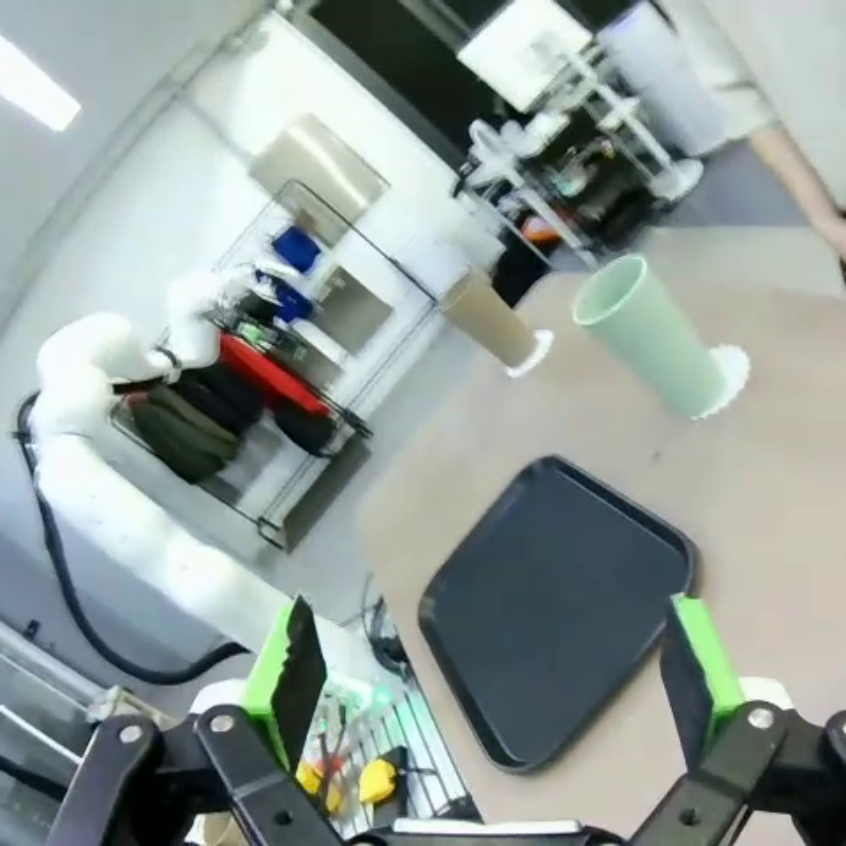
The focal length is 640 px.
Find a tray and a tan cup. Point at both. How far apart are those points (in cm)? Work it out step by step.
Tray: pixel (545, 612), depth ≈ 61.1 cm
Tan cup: pixel (474, 307), depth ≈ 93.0 cm
Difference in the image plane ≈ 37.5 cm
Depth difference = 93.0 - 61.1 = 31.9 cm
Straight-line distance = sqrt(difference in the image plane^2 + depth difference^2) = sqrt(37.5^2 + 31.9^2) = 49.2 cm
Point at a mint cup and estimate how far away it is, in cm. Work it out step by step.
Pixel: (690, 379)
Edge pixels: (593, 274), (718, 399)
Span in the image = sqrt((718 - 593)^2 + (399 - 274)^2) = 177 px
Actual span ≈ 17.6 cm
Depth = focal length * actual span / span in the image = 640 * 17.6 / 177 = 63.6 cm
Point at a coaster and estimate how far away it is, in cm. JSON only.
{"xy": [728, 356], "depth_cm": 63.4}
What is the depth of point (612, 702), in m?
0.484
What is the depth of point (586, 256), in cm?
324.9
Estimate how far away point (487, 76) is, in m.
2.616
